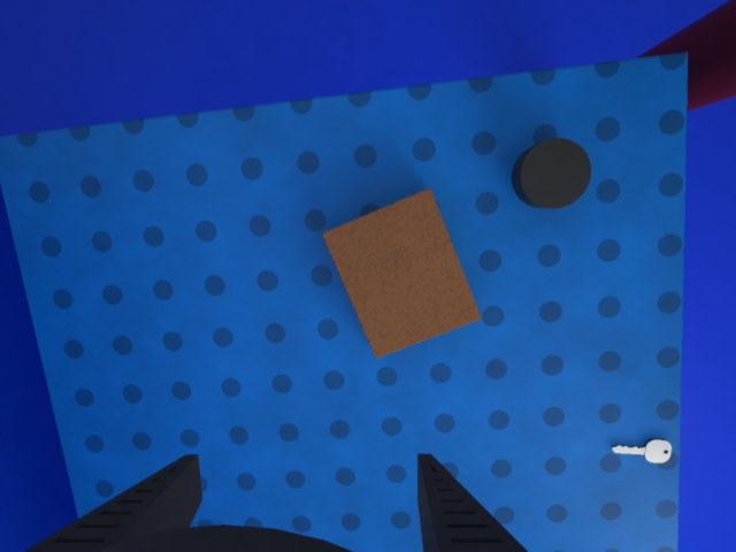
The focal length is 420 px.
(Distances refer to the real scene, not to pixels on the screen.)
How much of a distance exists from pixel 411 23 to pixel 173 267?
834 millimetres

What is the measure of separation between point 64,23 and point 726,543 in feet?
6.863

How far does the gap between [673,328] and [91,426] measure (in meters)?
0.552

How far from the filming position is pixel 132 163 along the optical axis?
374 millimetres

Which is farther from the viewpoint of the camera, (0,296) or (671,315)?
(0,296)

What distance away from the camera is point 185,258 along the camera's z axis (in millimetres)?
385

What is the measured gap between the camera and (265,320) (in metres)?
0.390

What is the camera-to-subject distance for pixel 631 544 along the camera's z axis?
40.4cm

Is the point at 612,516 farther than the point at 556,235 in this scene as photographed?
Yes

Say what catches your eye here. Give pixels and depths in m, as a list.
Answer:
- cylinder [551, 174]: 0.328 m
- key [649, 450]: 0.384 m
- box [401, 274]: 0.347 m

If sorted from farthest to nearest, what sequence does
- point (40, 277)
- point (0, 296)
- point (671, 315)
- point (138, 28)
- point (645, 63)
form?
point (138, 28), point (0, 296), point (40, 277), point (671, 315), point (645, 63)

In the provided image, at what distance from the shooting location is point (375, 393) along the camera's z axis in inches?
15.56

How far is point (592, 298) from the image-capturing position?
36.8 cm

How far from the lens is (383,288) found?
13.77 inches

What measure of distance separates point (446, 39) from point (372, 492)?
0.928m

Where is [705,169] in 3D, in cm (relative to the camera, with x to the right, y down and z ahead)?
(76.2, -24.0, 95.6)

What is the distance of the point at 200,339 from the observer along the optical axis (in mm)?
397

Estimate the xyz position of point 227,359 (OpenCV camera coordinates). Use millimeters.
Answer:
(-133, 79, 399)
